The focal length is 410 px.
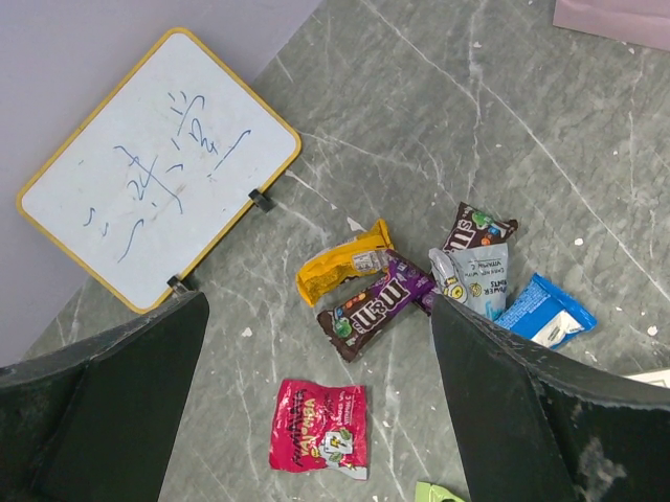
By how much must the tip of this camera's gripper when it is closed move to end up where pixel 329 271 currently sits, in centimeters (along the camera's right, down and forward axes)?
(-0.6, 0.0, 28.0)

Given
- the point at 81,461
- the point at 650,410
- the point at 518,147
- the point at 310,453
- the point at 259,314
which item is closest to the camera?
the point at 650,410

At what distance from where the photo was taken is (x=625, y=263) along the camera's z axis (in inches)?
14.38

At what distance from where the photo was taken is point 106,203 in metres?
0.495

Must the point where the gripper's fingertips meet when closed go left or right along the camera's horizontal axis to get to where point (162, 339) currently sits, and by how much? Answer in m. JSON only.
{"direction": "left", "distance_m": 0.049}

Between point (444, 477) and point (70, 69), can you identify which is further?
point (70, 69)

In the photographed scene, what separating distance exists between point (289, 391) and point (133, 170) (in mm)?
321

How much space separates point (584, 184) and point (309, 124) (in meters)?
0.330

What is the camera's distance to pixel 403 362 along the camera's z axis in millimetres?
410

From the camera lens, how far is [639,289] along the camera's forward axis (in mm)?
356

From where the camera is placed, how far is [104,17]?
0.447 m

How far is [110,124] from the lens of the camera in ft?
1.604

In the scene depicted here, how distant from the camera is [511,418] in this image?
82mm

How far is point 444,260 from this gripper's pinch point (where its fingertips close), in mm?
246

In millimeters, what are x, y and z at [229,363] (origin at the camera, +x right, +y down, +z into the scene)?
(-122, 129, 481)

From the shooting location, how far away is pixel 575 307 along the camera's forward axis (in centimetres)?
34.9

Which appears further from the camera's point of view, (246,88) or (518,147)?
(246,88)

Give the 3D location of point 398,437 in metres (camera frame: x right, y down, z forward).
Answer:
(0.062, 0.176, 0.391)

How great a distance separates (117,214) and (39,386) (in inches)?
19.05

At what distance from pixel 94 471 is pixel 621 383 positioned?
102 mm

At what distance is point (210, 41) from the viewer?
1.775 feet

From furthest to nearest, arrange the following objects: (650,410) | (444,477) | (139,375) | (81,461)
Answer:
(444,477), (139,375), (81,461), (650,410)

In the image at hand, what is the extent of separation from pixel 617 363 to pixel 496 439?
0.334m

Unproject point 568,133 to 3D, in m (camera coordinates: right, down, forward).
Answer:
(0.241, -0.124, 0.417)

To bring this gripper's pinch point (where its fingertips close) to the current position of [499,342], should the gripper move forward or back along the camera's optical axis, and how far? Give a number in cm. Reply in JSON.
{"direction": "back", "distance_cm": 5.4}

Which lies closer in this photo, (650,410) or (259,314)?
(650,410)

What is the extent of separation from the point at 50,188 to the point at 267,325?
0.310m
